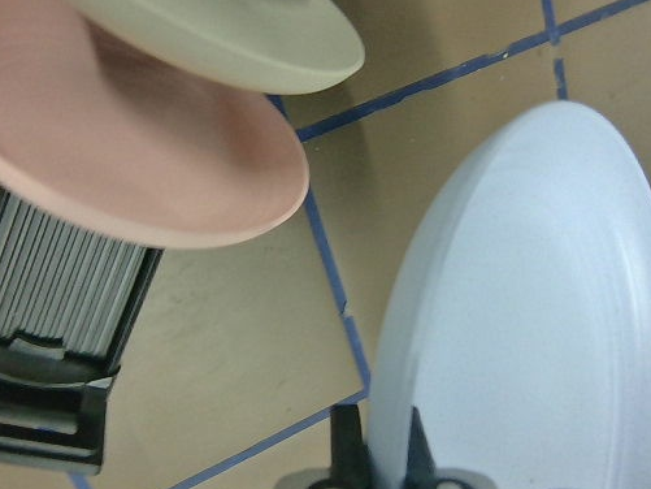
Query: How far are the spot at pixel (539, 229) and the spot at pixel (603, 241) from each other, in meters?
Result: 0.038
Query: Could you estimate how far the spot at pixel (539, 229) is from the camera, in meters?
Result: 0.217
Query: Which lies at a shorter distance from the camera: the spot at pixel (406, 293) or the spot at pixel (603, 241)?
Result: spot at pixel (406, 293)
